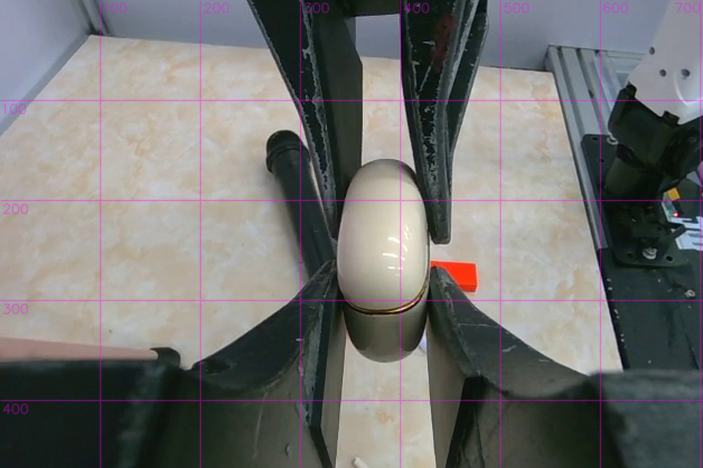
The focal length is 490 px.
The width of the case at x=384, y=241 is 2.3 centimeters.
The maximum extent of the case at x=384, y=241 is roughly 5.5 centimeters.
